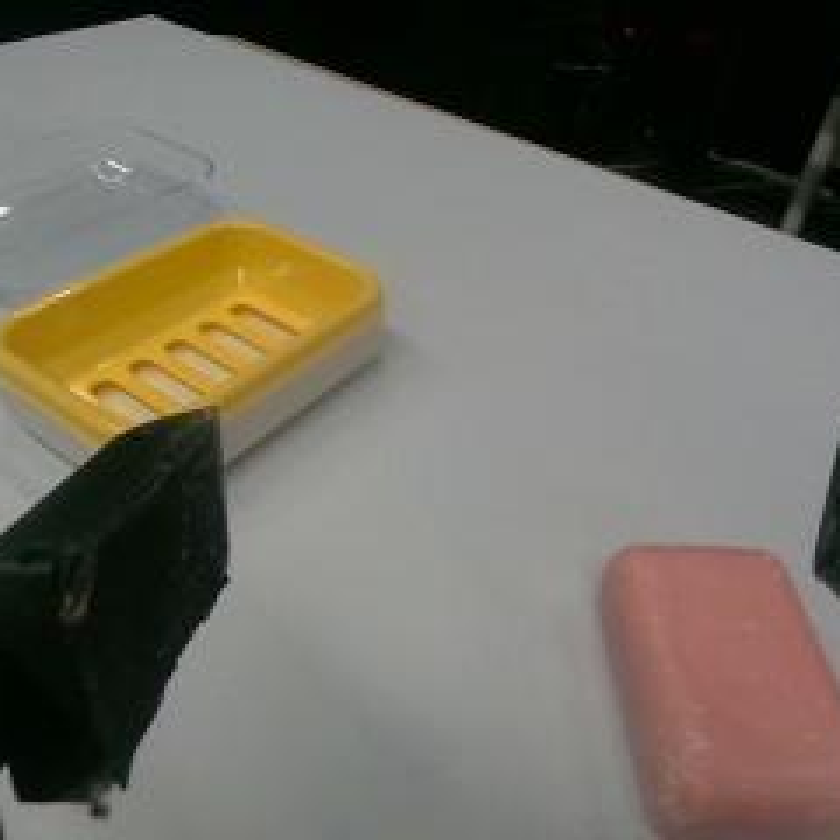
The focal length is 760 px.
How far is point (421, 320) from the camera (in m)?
0.35
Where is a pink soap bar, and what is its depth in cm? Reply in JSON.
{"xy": [736, 705], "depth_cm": 18.6}
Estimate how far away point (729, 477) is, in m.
0.29
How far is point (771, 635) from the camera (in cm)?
20.2
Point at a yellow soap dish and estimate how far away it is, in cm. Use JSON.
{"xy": [183, 330], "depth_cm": 30.9}
